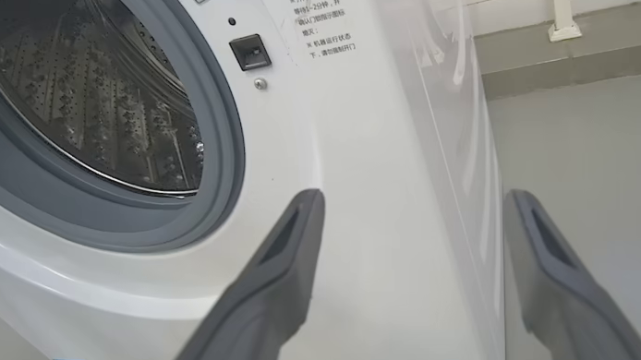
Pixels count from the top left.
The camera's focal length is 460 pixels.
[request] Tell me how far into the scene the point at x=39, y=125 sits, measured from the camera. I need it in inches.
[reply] 21.1
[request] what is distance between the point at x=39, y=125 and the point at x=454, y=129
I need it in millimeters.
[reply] 448
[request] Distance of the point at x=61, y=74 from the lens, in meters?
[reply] 0.650
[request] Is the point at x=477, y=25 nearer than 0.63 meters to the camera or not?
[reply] no
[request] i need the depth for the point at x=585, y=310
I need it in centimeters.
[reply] 6.5
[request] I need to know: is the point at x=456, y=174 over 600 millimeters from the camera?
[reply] no
